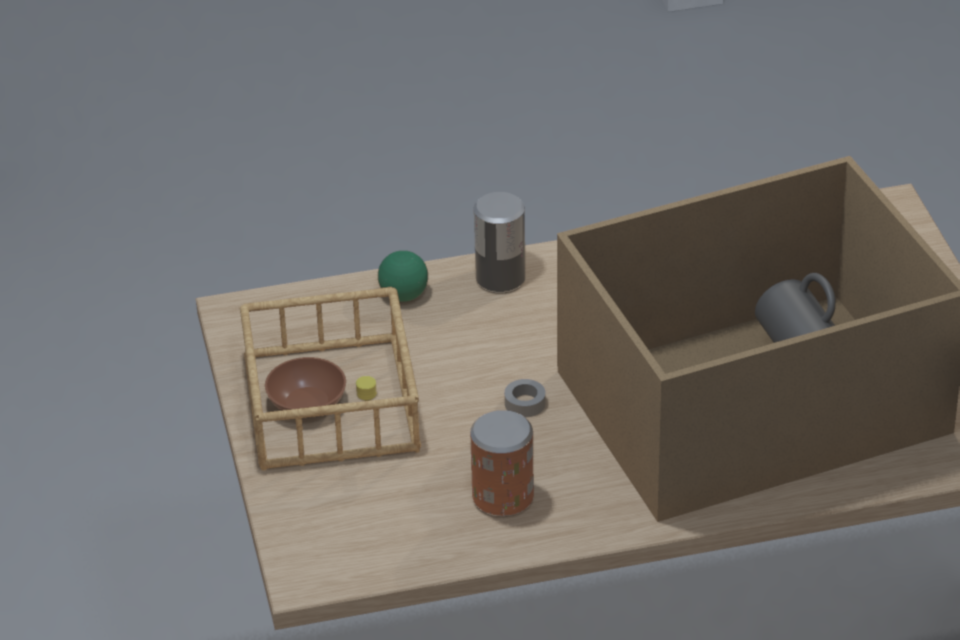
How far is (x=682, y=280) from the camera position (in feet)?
11.292

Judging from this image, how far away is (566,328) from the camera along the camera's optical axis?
338.6cm

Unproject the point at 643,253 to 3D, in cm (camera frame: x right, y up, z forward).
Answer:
(20.2, 8.2, 338.9)

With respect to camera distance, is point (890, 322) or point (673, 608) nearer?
point (890, 322)

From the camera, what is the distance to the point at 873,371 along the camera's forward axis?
323.7cm

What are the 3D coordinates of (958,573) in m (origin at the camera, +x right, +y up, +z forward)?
(0.753, -0.399, 4.319)

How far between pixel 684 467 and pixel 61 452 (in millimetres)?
1664

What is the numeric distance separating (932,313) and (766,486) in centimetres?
28.8

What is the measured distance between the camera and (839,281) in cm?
354.4

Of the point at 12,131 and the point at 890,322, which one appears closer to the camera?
the point at 890,322

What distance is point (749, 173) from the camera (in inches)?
202.80

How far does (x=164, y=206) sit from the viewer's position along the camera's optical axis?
201.14 inches

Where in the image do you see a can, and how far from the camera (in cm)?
(499,242), 353.3 cm

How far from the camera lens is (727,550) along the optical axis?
437.0cm

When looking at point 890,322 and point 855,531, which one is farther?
point 855,531

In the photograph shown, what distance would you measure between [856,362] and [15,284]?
84.47 inches

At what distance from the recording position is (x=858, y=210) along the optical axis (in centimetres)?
343.4

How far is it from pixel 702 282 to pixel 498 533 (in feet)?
1.481

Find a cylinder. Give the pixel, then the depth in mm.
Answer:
(366, 388), 3417 mm
